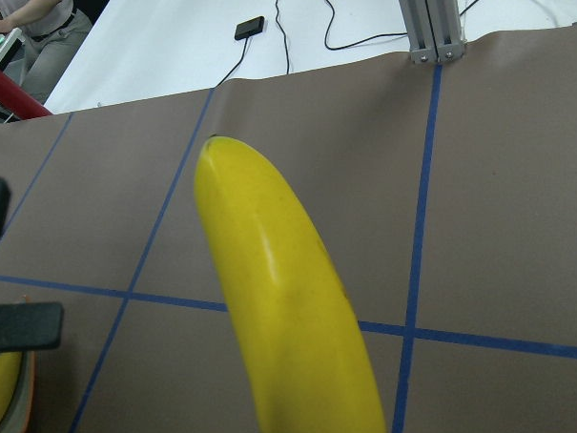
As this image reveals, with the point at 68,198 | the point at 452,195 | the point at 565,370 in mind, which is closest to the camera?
the point at 565,370

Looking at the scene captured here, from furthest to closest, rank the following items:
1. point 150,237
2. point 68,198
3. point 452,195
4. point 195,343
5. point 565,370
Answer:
point 68,198
point 150,237
point 195,343
point 452,195
point 565,370

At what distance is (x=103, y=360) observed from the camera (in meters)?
0.59

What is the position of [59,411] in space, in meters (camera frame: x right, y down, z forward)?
(-0.304, 0.260, 0.579)

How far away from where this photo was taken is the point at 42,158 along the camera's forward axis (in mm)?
952

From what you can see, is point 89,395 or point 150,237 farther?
point 150,237

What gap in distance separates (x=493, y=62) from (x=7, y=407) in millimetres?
773

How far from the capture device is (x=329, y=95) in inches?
26.09

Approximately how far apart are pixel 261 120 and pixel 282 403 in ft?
1.98

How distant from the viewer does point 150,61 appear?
119.4cm

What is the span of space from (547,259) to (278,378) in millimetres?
376

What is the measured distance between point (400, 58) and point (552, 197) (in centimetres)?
30.2

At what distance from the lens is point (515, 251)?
1.426 feet

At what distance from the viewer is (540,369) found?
37.6 cm

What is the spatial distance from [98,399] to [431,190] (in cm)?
49.1

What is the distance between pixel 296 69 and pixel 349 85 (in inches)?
11.12

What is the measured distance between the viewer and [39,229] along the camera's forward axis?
2.693 ft

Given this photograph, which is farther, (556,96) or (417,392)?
(556,96)

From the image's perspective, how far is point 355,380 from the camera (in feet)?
0.45

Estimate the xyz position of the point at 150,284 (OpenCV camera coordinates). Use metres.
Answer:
(-0.197, 0.097, 0.625)

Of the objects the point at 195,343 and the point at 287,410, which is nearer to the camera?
the point at 287,410

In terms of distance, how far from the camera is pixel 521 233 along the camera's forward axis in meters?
0.44

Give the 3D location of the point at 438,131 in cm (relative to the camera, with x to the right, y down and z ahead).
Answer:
(18.5, -10.6, 54.6)
